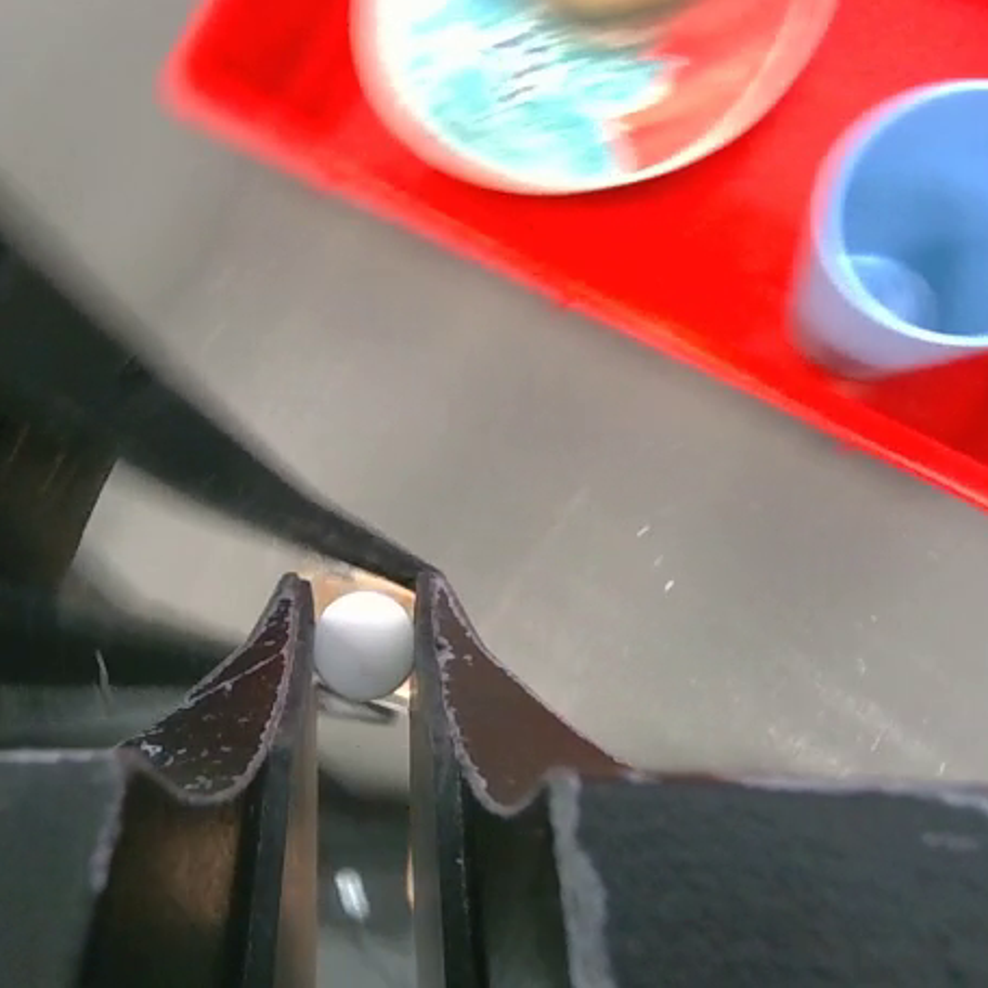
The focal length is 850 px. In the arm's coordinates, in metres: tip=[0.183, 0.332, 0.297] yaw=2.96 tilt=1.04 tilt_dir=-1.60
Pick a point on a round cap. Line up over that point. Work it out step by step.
Round cap: at (362, 640)
Going straight down, the gripper lands at: (527, 597)
Gap right in the picture ≈ 0.008 m, after correcting for the viewing angle (in raw pixels, the point is left of the landing spot)
Gap up in the picture ≈ -0.008 m
Picture right, in the arm's axes = (cos(yaw), sin(yaw)) = (cos(2.96), sin(2.96)) = (-0.984, 0.181)
Picture up, in the arm's axes = (-sin(yaw), cos(yaw)) = (-0.181, -0.984)
Move = gap right × picture right + gap up × picture up = 0.008 × (-0.984, 0.181) + (-0.008) × (-0.181, -0.984) = (-0.006, 0.009) m
Goal = tip + move = (0.183, 0.332) + (-0.006, 0.009) = (0.177, 0.341) m
Distance to move = √((-0.006)² + 0.009²) = 0.011 m
Already lined up (within 0.02 m)? 0.011 < 0.02, so yes
